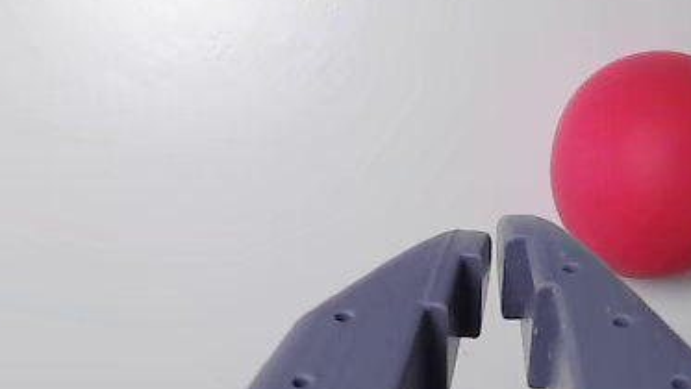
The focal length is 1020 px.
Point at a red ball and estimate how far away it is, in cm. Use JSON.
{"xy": [658, 152], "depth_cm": 24.9}
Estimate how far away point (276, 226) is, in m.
0.297
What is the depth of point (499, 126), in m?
0.301
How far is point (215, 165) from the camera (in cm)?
29.9
